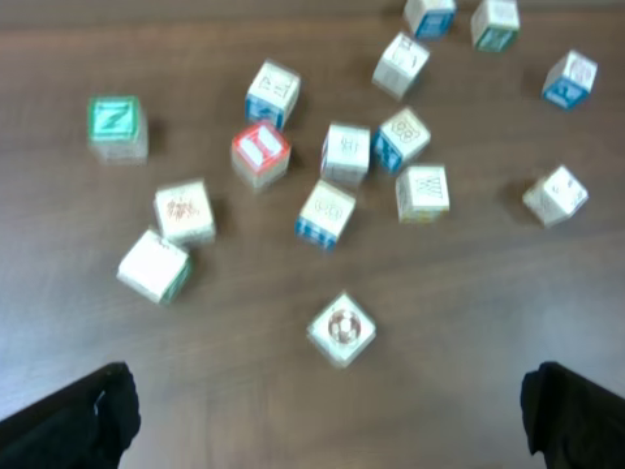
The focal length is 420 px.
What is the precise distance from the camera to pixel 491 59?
0.380 metres

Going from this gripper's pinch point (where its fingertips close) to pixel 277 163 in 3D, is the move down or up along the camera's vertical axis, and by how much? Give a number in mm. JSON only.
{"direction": "up", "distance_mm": 83}

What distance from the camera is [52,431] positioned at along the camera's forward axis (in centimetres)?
7.1

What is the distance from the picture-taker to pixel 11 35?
322mm

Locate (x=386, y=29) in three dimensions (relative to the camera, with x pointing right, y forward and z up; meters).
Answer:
(0.066, 0.372, 0.183)

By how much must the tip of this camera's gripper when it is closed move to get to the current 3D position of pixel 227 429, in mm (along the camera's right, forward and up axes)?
(-57, 170, -87)

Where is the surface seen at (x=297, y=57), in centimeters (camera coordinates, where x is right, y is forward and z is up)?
(-1.2, 35.1, 14.6)

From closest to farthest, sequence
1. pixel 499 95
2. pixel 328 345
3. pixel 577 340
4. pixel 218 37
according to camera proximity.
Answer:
pixel 328 345 → pixel 577 340 → pixel 218 37 → pixel 499 95

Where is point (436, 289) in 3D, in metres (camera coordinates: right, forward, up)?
(0.093, 0.309, -0.041)

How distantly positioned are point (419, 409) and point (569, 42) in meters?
0.379

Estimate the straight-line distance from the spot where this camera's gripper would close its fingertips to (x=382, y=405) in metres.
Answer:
0.207

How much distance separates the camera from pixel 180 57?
1.101 ft

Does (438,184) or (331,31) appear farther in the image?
(331,31)

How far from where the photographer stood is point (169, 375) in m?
0.269

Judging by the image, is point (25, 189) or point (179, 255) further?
point (25, 189)

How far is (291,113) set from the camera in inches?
13.15

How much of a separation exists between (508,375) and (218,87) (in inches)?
12.10

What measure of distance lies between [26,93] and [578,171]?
0.444m

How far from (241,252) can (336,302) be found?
78mm

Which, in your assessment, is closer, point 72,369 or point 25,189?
point 72,369

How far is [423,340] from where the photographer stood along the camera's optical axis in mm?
297

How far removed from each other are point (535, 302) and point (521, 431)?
95 millimetres

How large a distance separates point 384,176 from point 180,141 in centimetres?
15.6

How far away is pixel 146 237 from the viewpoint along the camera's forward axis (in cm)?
26.3

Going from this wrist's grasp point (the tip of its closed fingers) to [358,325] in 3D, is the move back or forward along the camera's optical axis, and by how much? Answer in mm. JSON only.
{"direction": "forward", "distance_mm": 168}

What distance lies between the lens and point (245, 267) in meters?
0.295

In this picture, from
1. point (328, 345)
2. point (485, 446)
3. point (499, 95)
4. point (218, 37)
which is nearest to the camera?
point (328, 345)
